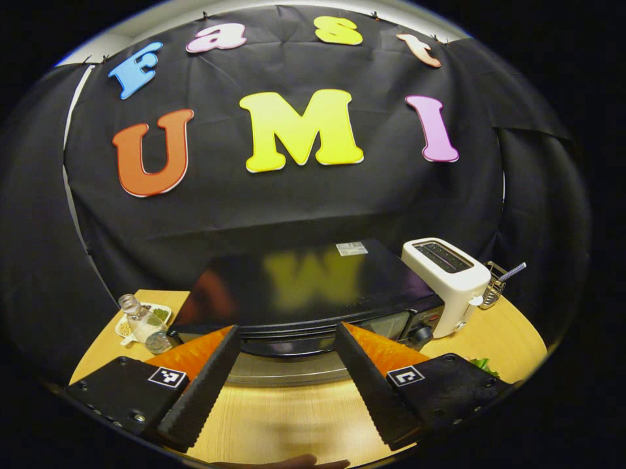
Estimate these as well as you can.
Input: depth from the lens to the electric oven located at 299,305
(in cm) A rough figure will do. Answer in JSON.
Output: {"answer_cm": 21}
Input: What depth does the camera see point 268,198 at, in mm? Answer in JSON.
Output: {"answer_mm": 521}
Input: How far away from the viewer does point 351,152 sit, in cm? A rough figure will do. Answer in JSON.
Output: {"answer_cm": 52}
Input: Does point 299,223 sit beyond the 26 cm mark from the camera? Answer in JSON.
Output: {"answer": true}
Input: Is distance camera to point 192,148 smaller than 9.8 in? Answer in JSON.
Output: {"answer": false}
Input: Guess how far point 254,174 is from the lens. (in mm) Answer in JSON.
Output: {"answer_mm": 501}
